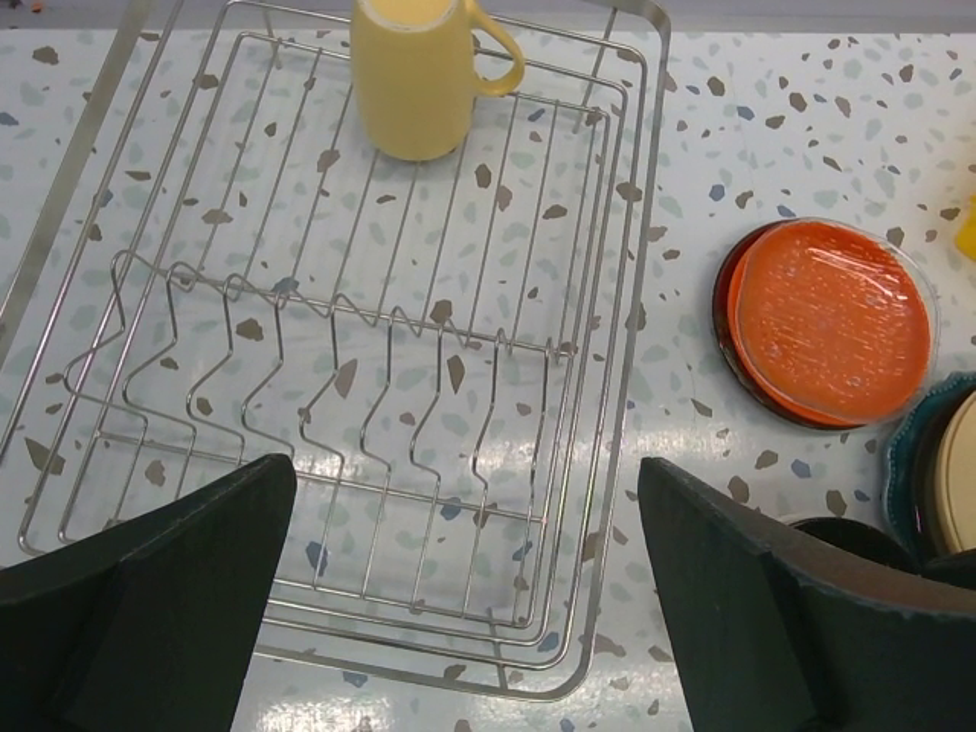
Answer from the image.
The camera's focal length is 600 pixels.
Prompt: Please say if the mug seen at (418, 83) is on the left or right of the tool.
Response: left

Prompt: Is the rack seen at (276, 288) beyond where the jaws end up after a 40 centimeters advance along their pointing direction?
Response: No

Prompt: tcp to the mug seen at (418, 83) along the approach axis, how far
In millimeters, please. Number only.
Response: 281

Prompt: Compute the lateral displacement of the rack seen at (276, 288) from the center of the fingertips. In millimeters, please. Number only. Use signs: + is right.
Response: -143

